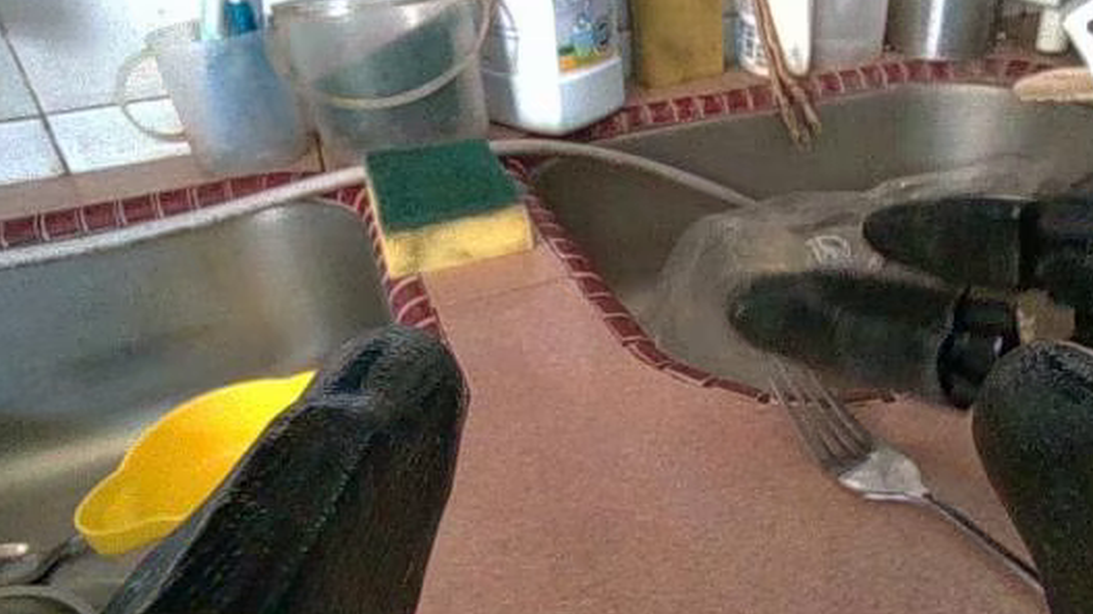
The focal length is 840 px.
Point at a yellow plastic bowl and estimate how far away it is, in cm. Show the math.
Pixel: (191, 447)
Opposite edges: (97, 551), (253, 379)
Apparent size = sqrt((253 - 97)^2 + (551 - 379)^2) = 232 px
Physical size: about 11.4 cm
Distance from the camera = focal length * physical size / apparent size = 840 * 11.4 / 232 = 41.3 cm
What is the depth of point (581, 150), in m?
0.518
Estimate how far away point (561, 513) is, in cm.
24.8
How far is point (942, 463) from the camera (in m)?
0.258
